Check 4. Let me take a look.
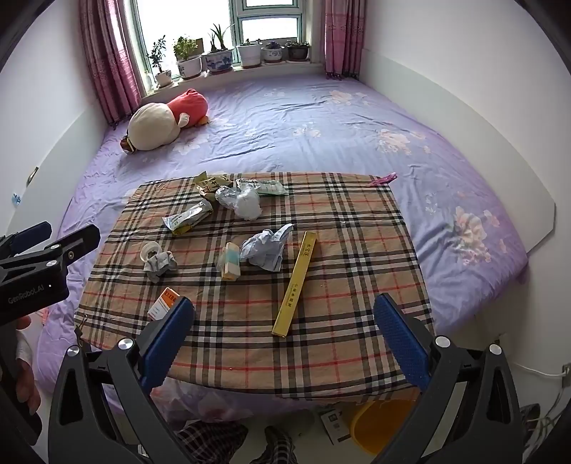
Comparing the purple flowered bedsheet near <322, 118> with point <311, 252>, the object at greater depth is the purple flowered bedsheet near <322, 118>.
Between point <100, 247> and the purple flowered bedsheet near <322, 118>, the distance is one hundred twenty-three centimetres.
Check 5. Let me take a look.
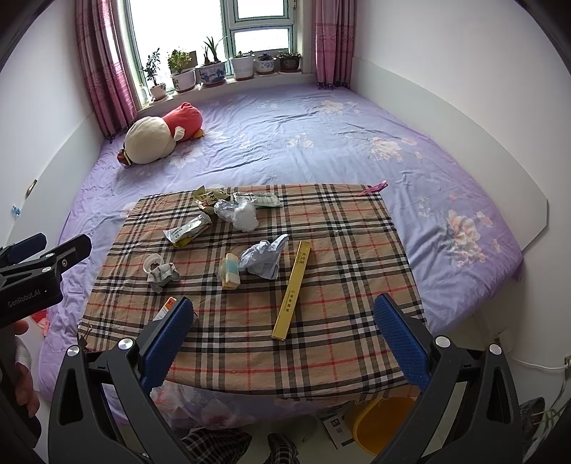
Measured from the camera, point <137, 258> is thirty-four centimetres away.
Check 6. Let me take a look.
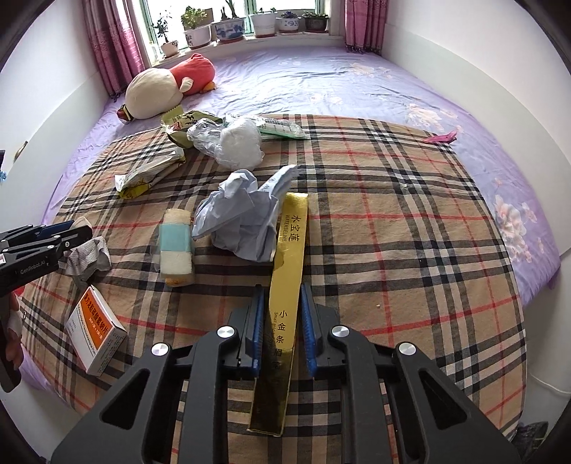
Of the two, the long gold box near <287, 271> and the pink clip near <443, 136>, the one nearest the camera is the long gold box.
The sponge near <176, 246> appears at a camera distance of twelve centimetres.
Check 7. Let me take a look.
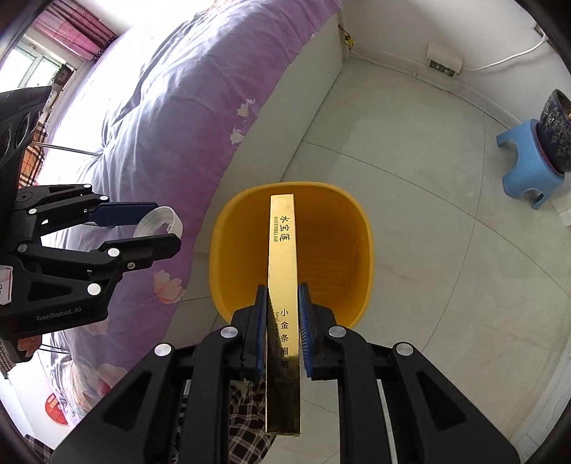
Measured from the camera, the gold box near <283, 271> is twelve centimetres away.
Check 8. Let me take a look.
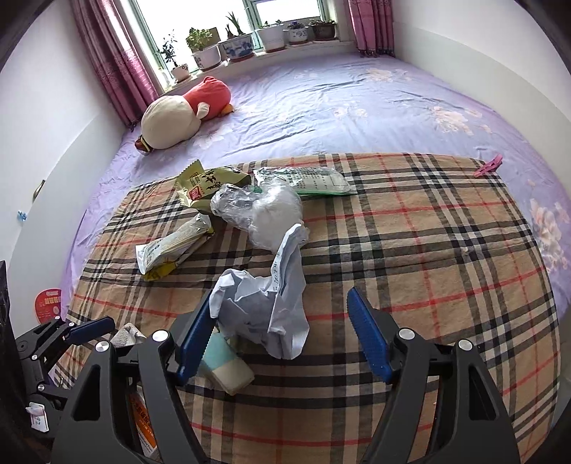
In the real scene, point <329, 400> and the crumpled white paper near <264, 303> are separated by seven centimetres, point to point.
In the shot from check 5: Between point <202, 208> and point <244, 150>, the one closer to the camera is point <202, 208>.
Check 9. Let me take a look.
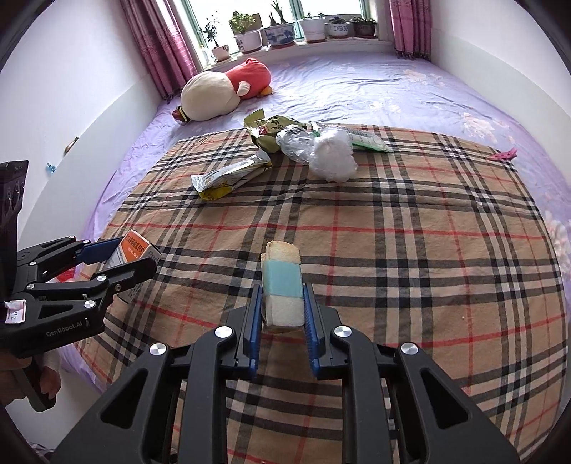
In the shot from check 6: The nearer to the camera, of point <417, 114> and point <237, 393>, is point <237, 393>.
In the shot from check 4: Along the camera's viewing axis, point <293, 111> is one hundred fourteen centimetres out.
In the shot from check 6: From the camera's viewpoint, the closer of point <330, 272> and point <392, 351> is point <392, 351>.
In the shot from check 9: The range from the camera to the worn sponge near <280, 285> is eleven centimetres.
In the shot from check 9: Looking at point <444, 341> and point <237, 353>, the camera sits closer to point <237, 353>.
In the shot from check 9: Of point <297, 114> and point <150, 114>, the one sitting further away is point <150, 114>.
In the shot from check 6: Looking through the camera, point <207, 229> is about twelve centimetres away.
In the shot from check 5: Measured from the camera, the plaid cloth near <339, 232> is thirty-six centimetres away.
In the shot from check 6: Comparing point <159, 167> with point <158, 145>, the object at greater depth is point <158, 145>.
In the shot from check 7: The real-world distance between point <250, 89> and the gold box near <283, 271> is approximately thirty-two centimetres.
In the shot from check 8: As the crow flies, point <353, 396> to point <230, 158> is seventy-four centimetres.
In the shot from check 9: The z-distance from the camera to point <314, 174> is twenty-one centimetres.
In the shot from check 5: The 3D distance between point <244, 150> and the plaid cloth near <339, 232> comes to eighty-two centimetres.
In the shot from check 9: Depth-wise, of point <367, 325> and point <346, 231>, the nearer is point <367, 325>.
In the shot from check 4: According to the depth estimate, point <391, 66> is one hundred seven centimetres from the camera.
